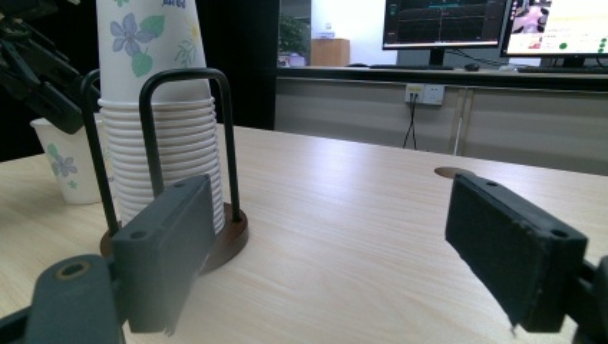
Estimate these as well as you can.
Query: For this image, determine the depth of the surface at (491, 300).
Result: The camera is 18.4cm from the surface at (491, 300).
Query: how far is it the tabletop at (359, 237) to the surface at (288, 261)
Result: I get 6.4cm.
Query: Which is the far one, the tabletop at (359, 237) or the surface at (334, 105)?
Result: It would be the surface at (334, 105).
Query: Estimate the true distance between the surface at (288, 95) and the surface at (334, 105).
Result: About 28.7cm.
